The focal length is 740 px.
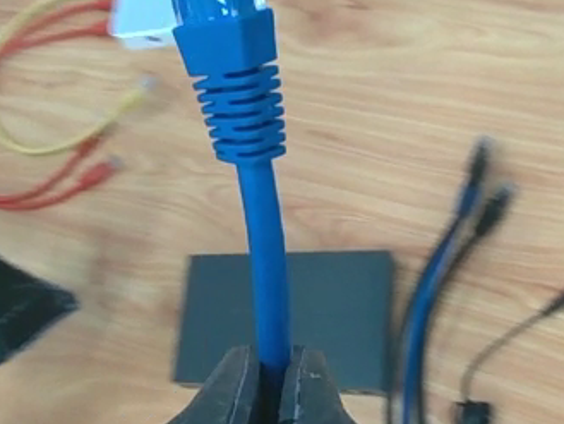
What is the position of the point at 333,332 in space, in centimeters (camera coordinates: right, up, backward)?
(3.6, -8.4, -50.7)

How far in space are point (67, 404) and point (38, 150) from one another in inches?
9.76

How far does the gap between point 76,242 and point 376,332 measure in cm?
29.0

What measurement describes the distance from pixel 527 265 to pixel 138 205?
0.32 metres

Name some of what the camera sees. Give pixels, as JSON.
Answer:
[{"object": "blue cable", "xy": [268, 258]}]

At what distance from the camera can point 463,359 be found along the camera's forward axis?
0.49 m

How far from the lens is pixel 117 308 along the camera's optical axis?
60.5cm

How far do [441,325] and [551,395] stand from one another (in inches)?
3.39

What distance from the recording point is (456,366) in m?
0.49

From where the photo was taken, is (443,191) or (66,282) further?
(66,282)

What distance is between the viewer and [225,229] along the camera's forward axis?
59.9cm

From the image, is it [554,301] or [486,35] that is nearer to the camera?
[554,301]

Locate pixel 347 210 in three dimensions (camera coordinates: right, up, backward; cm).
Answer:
(5.1, 0.0, -56.9)

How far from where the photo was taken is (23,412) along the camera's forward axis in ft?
1.95

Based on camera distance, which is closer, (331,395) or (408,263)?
(331,395)

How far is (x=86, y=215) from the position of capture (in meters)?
0.65

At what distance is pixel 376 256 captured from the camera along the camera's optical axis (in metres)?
0.52

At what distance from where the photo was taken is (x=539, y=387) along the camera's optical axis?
471 millimetres
